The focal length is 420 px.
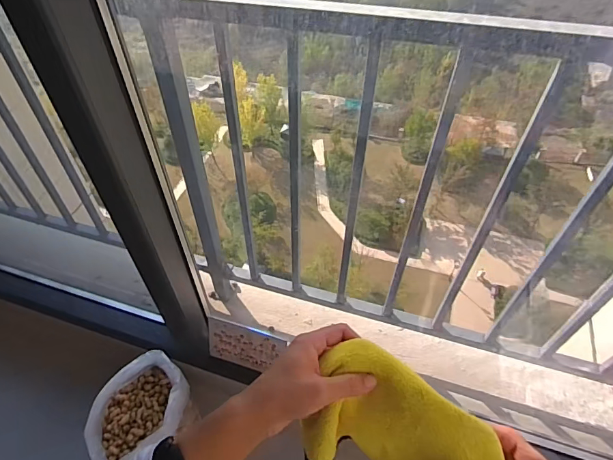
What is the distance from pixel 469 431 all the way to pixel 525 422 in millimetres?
830

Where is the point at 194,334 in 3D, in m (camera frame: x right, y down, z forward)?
(-0.273, 0.253, 0.984)

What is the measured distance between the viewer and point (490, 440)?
1.151ft

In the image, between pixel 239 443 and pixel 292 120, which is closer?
pixel 239 443

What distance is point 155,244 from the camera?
71.9cm

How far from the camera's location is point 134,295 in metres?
1.244

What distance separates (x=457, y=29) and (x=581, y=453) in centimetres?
101.1

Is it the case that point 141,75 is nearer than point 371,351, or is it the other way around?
point 371,351

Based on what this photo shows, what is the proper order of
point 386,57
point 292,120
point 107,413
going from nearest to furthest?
point 386,57, point 292,120, point 107,413

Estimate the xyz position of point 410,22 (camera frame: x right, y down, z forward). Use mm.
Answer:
(99, -200, 427)

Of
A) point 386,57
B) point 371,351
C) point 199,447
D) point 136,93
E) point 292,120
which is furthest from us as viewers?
point 292,120

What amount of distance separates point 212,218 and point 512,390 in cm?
87.8

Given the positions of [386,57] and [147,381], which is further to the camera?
[147,381]

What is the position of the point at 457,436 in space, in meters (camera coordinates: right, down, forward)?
(0.118, 0.165, 0.339)

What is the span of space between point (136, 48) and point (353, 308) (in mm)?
773

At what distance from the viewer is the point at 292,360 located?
1.156 feet

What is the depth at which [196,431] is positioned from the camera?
0.332 m

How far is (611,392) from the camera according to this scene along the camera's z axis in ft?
3.583

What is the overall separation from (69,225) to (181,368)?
61.9 cm

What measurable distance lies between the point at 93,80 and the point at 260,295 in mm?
878

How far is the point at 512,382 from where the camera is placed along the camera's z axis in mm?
1111

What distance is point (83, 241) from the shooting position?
129.7 cm

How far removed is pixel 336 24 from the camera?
17.55 inches
